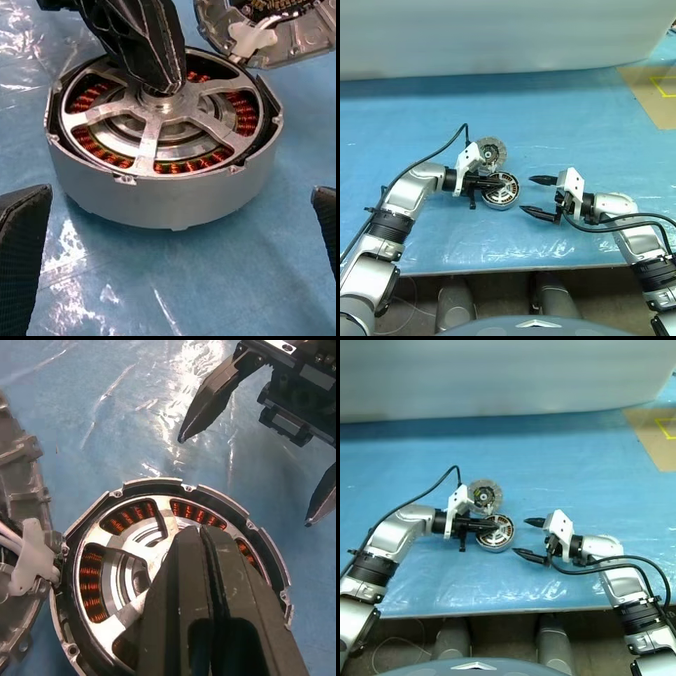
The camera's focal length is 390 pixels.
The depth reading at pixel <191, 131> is 0.147 m.
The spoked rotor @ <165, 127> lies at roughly 0.147 m from the camera.
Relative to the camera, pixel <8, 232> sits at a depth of 0.073 m.
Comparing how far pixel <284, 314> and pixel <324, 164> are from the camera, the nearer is pixel <284, 314>.
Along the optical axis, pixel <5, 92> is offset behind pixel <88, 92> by 0.060 m.
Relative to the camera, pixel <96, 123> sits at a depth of 0.149 m.
